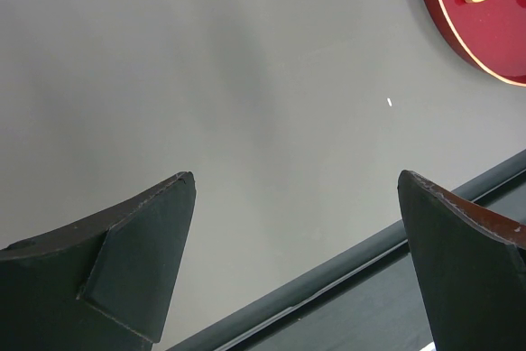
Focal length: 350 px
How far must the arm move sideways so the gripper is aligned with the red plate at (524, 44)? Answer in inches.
Lining my fingers up with the red plate at (524, 44) takes a sideways move of 10 inches right.
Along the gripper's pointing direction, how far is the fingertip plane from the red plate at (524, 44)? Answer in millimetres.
The fingertips would draw level with the red plate at (524, 44) after a forward move of 236 millimetres.
